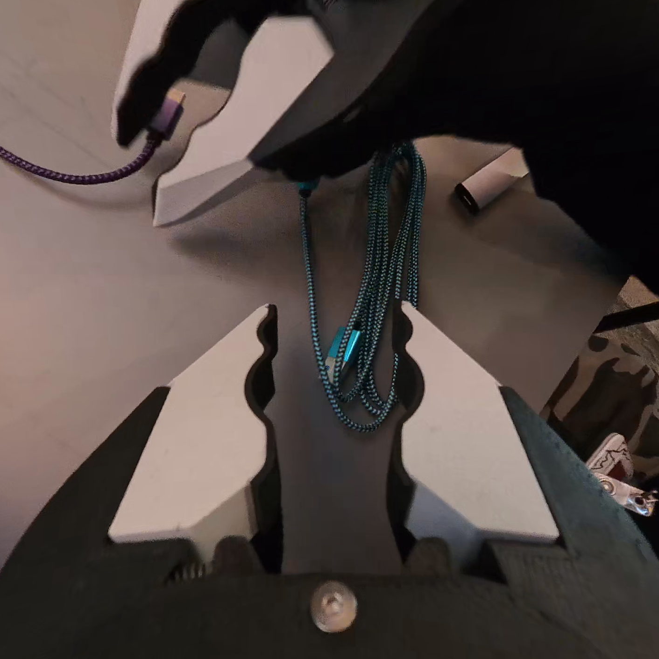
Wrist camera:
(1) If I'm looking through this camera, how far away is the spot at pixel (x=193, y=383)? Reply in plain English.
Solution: 3.7 inches from the camera.
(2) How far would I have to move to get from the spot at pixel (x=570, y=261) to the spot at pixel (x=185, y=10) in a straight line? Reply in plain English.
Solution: Close to 10.1 inches.
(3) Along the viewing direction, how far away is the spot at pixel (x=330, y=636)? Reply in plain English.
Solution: 1.8 inches or so.
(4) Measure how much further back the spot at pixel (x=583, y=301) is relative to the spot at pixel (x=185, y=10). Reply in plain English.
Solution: About 4.7 inches.
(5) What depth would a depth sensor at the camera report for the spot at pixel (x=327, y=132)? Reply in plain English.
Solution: Roughly 4.7 inches.
